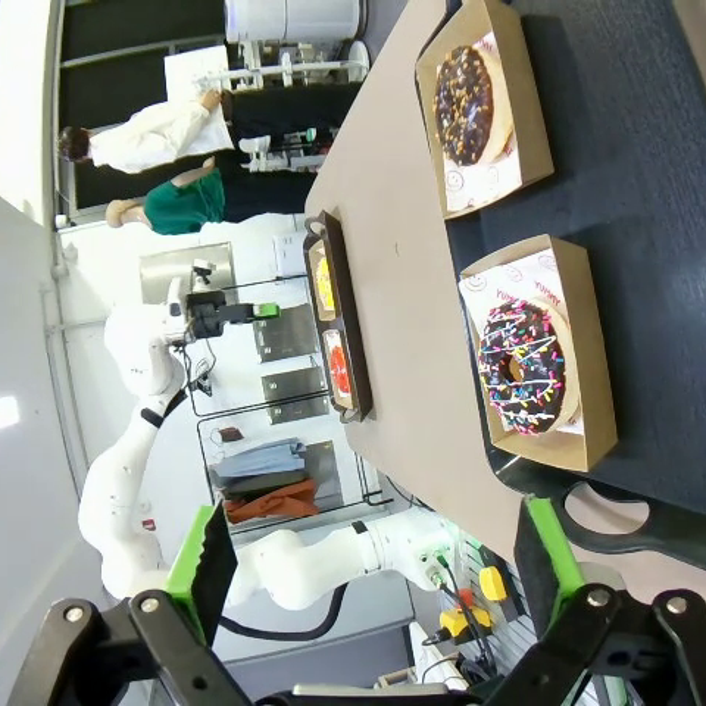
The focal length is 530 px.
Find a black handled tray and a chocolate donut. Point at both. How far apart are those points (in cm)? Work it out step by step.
Black handled tray: at (640, 191), depth ≈ 25.2 cm
Chocolate donut: at (522, 364), depth ≈ 34.0 cm
Offset across the image ≈ 10.3 cm
Depth offset = 34.0 − 25.2 = 8.8 cm
Distance = √(offset across the image² + depth offset²) = √(10.3² + 8.8²) = 13.5 cm
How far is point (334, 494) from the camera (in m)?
4.58
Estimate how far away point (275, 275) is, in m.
4.58
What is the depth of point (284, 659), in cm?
427.8
